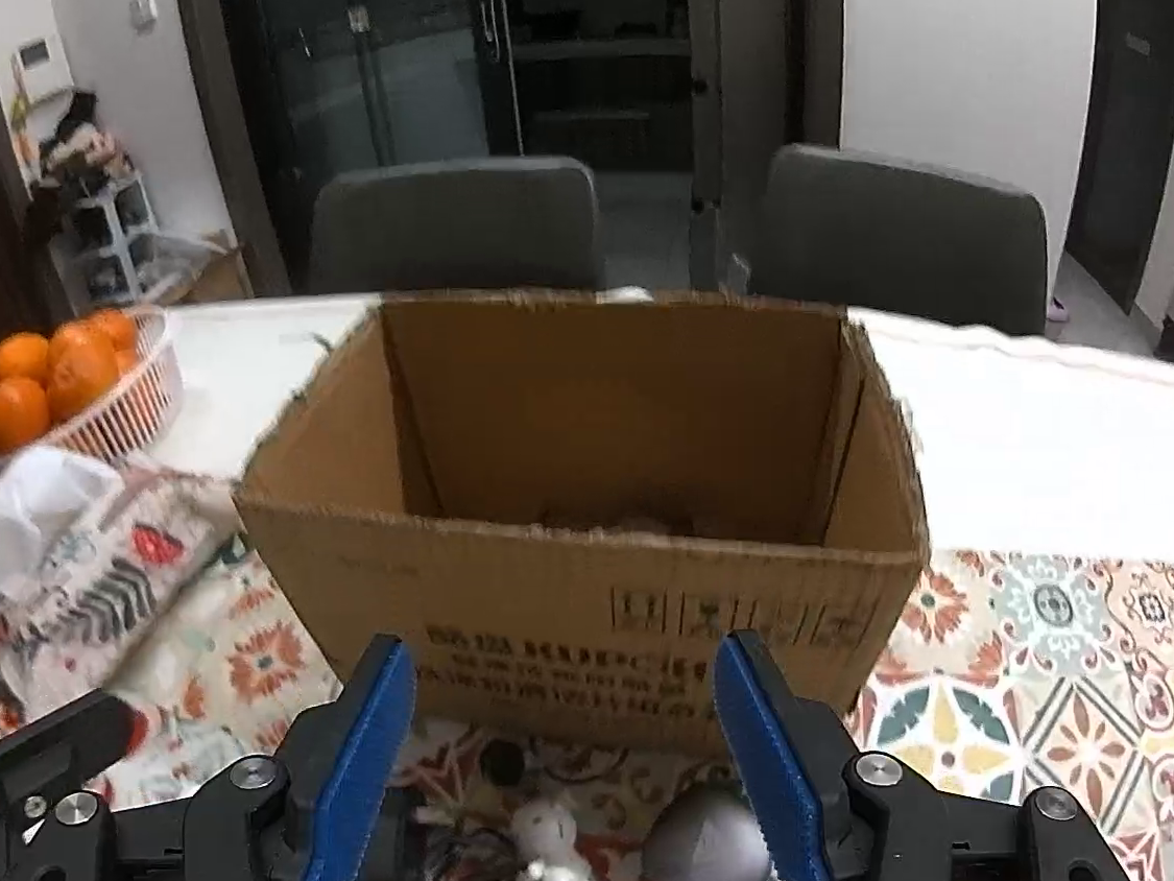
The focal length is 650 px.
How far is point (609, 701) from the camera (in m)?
0.24
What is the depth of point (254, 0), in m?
1.16
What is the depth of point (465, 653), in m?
0.23
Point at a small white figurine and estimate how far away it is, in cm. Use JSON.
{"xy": [543, 828], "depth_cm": 22.8}
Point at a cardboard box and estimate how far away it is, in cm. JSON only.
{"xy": [445, 489], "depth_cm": 38.0}
